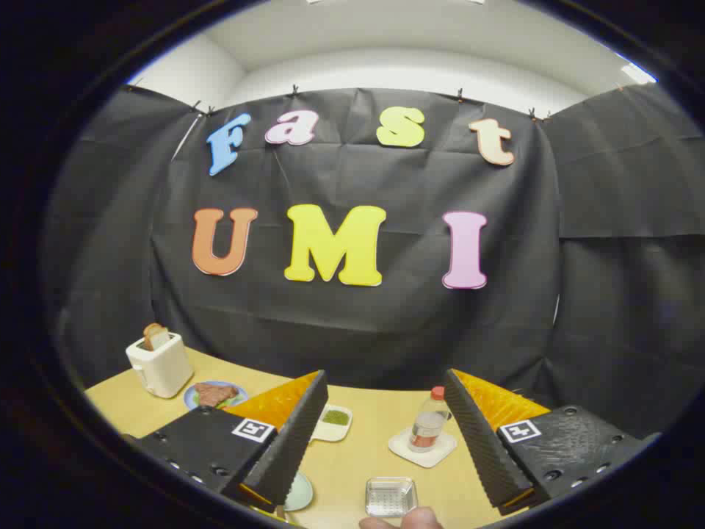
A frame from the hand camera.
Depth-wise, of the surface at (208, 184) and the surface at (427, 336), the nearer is the surface at (427, 336).
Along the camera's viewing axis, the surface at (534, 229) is 78 cm out.
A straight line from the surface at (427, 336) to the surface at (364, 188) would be 68 cm long.
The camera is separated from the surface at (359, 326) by 83 cm.
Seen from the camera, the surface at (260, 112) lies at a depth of 95 cm.
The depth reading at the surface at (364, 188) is 87 cm.
